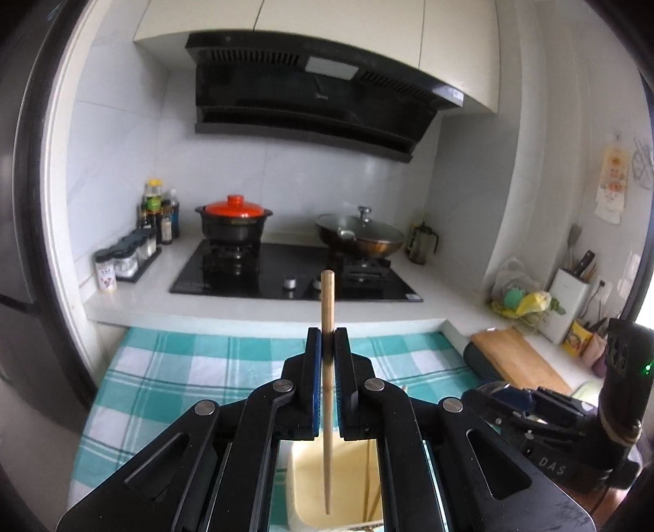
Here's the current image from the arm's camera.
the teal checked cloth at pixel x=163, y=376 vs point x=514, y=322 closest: the teal checked cloth at pixel x=163, y=376
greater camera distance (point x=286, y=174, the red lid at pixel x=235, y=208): point x=286, y=174
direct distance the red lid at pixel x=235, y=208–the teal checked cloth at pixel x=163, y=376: 50.2 cm
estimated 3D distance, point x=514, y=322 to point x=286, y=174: 106.0 cm
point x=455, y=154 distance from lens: 93.5 cm
